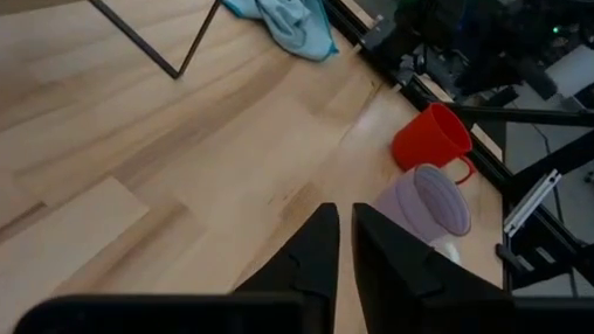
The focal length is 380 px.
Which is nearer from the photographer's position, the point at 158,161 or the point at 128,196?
the point at 128,196

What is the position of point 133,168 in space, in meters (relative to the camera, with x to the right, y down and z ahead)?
(-0.142, 0.001, 0.335)

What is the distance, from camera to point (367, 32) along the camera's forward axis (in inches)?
29.05

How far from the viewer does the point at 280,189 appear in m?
0.42

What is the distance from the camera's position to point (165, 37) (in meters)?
0.44

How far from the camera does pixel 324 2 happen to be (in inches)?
28.03

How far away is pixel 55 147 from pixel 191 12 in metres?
0.27

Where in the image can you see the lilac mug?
(427, 201)

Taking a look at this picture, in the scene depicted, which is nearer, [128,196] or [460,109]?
[128,196]

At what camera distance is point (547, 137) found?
362.5 cm

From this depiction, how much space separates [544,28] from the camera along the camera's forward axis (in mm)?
452

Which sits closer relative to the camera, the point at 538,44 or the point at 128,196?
the point at 128,196

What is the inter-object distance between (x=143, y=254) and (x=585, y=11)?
21.11 inches

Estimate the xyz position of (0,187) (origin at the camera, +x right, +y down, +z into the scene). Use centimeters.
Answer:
(-20.7, 1.4, 27.1)

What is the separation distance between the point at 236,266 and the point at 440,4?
0.53m

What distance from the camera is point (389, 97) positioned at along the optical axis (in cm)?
69.8

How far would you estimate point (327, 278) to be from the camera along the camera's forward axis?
0.07 meters

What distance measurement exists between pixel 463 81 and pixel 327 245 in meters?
0.54
